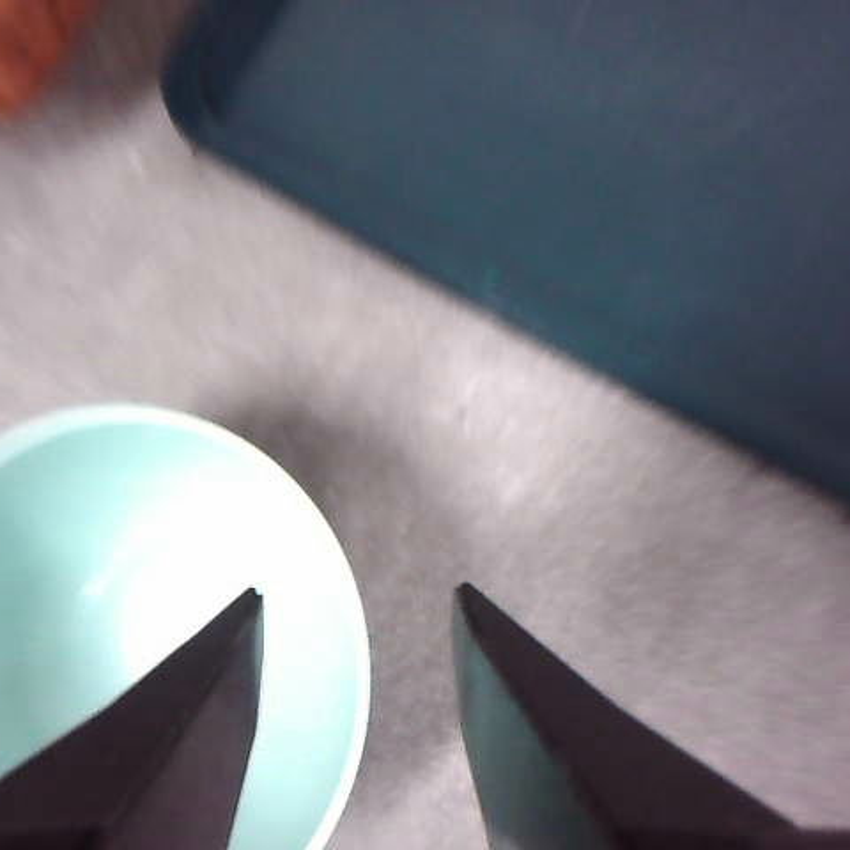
Operator: What is the full left/right, up/down, forward/back move of the jaws toward the tray at (571, 211) (metres)? Use a full sentence.
Robot: My fingers reach the tray at (571, 211) once I move 0.062 m to the right, 0.046 m up and 0.133 m forward.
